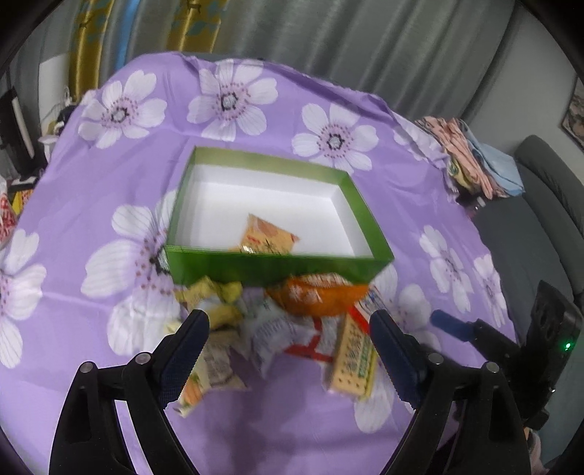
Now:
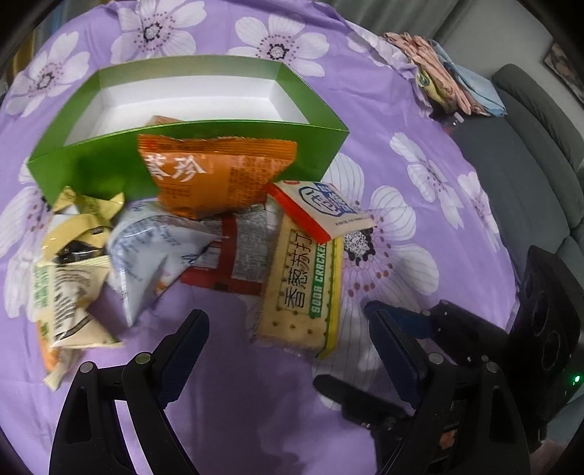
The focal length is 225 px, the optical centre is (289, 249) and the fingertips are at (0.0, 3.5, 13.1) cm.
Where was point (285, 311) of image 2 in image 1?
[346, 373]
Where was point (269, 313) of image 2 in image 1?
[337, 374]
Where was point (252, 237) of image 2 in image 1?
[329, 327]
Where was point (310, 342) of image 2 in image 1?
[357, 391]
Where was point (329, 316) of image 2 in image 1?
[368, 378]
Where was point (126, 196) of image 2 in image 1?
[239, 283]
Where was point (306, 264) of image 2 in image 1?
[358, 346]
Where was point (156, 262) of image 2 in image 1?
[279, 342]
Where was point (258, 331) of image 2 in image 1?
[331, 384]
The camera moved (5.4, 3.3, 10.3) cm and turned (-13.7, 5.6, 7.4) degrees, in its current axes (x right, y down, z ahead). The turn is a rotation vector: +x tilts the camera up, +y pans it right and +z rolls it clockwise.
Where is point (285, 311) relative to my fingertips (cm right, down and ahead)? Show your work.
Match in image 1: (346, 373)
Lens distortion: too large to triangulate
Estimated depth ≈ 13.3 cm
Right of the camera = (x - centre x) * depth / focal length = (285 - 289) * 13.3 / 225 = -0.2 cm
Down from the camera = (y - centre y) * depth / focal length = (311 - 249) * 13.3 / 225 = 3.7 cm
From the fingertips = (right, down, depth) - fingertips = (-0.2, 3.7, 13.3) - (0.0, 3.5, 13.1) = (-0.2, 0.2, 0.2) cm
Between the fingers? yes
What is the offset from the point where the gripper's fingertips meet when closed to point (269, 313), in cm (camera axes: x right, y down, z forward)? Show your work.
Match in image 1: (337, 374)
Lens distortion: too large to triangulate
Estimated depth ≈ 13.1 cm
Right of the camera = (x - centre x) * depth / focal length = (269 - 289) * 13.1 / 225 = -1.2 cm
Down from the camera = (y - centre y) * depth / focal length = (313 - 249) * 13.1 / 225 = 3.7 cm
From the fingertips = (right, down, depth) - fingertips = (-1.2, 3.7, 13.1) - (0.0, 3.5, 13.1) = (-1.2, 0.2, 0.0) cm
Between the fingers? yes
